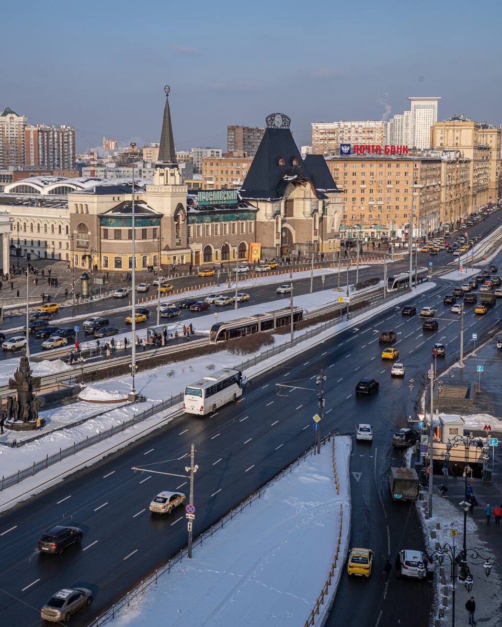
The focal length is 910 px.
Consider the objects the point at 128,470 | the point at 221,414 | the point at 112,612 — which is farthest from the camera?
the point at 221,414

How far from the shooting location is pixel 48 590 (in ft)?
116

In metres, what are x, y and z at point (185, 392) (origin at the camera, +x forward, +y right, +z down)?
(60.44, -4.37, 5.27)

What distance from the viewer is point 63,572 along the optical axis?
37.0 meters

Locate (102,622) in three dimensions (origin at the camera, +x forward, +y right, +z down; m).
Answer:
(32.62, -5.34, 11.09)

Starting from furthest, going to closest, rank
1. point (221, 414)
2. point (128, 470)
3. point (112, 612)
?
point (221, 414)
point (128, 470)
point (112, 612)

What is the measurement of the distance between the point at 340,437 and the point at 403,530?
1453 centimetres

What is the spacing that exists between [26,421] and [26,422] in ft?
0.32

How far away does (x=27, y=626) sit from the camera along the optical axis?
3253cm

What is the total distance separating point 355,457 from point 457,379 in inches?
843

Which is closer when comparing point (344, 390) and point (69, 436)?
point (69, 436)

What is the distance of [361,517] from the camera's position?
43.6 m

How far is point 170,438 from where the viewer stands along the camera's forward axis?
55.5 metres

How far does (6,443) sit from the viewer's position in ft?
171

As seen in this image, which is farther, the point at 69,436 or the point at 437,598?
the point at 69,436

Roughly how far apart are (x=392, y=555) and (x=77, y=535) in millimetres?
13741

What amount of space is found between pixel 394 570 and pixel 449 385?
33.0 meters

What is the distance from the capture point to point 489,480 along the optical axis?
162 feet

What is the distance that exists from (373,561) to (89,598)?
12.0 meters

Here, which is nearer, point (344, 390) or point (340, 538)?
point (340, 538)

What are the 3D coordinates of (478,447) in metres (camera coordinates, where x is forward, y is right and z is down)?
(52.16, 13.07, 7.70)

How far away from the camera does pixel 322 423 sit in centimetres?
5931

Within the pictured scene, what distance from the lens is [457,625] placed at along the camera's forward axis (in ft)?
109
